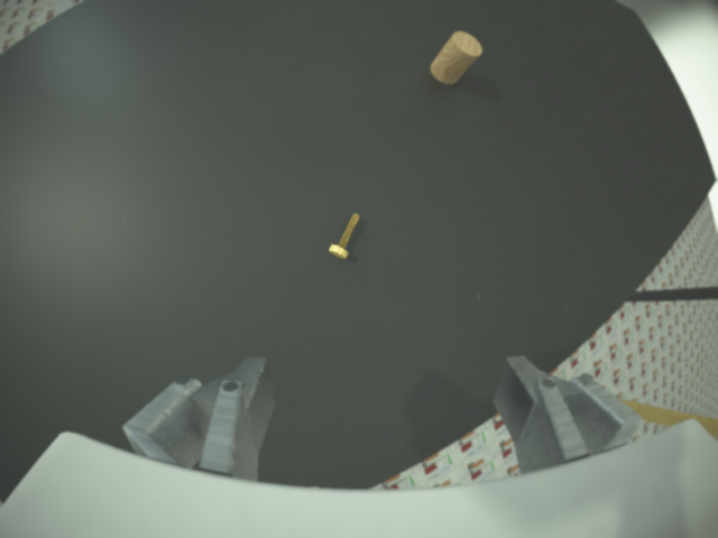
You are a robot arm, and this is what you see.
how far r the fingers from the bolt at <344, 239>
125 millimeters.
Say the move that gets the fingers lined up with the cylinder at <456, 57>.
Right 68 millimeters / up 162 millimeters.
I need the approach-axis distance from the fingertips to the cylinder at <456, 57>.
176 millimeters.
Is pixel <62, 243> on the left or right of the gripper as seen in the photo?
Left.
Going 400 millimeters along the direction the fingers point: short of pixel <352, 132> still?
No.
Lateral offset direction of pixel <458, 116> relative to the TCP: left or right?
Right.
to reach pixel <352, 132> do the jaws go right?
No.
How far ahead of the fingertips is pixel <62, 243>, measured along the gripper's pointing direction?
80 millimeters.
